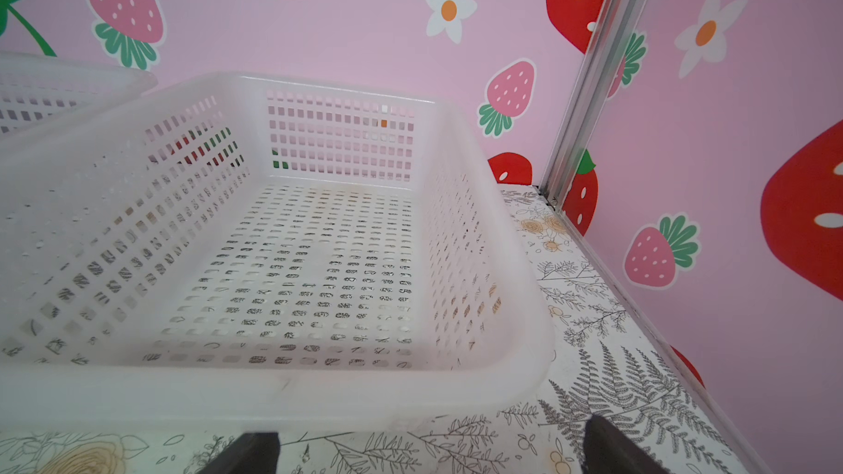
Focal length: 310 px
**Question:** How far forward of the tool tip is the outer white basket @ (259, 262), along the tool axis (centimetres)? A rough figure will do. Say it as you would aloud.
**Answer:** Eighteen centimetres

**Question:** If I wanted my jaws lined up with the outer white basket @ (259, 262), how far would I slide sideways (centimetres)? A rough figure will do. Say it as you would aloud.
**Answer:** Left by fourteen centimetres

